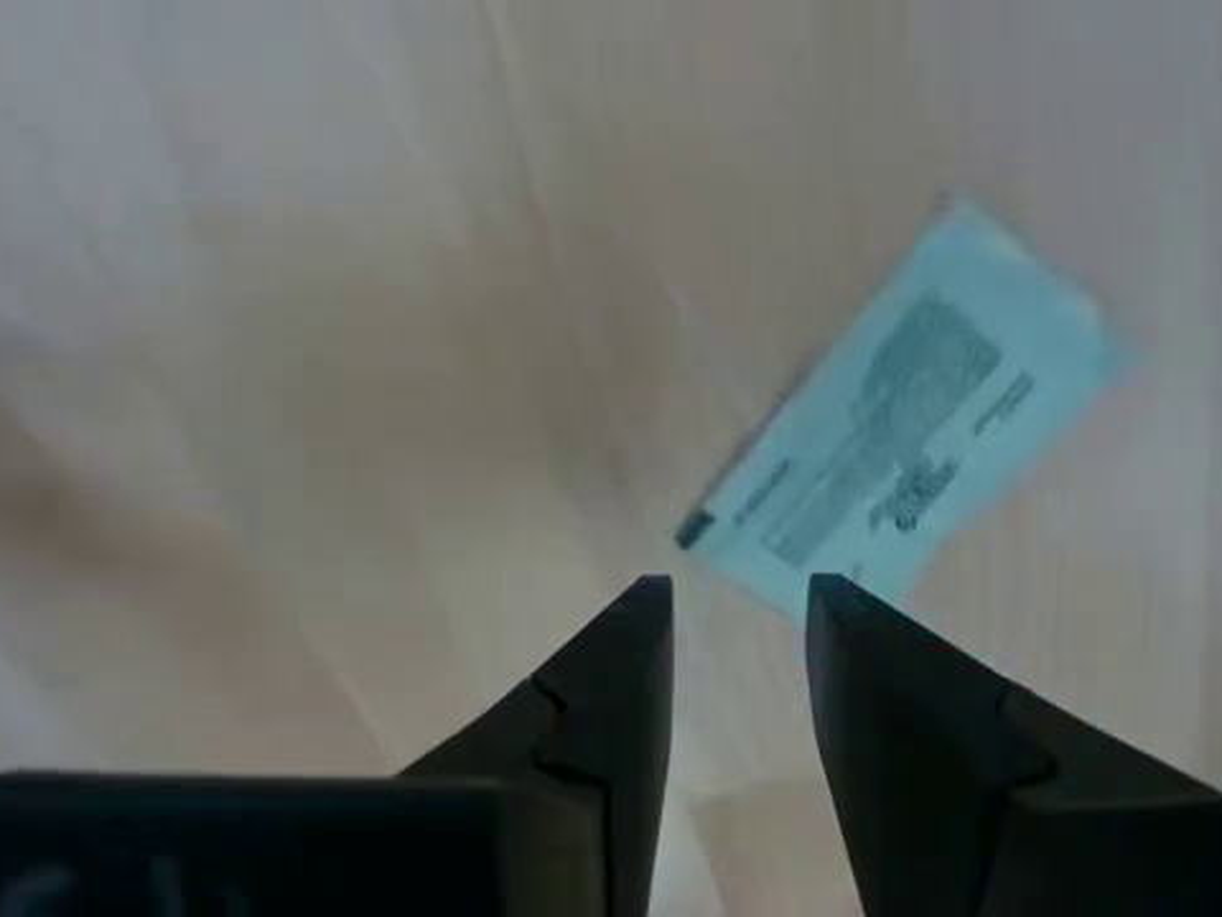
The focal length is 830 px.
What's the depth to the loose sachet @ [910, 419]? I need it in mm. The camera is 123 millimetres from the loose sachet @ [910, 419].
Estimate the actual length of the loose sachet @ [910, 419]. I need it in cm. I'd put the loose sachet @ [910, 419] at 6.5 centimetres.
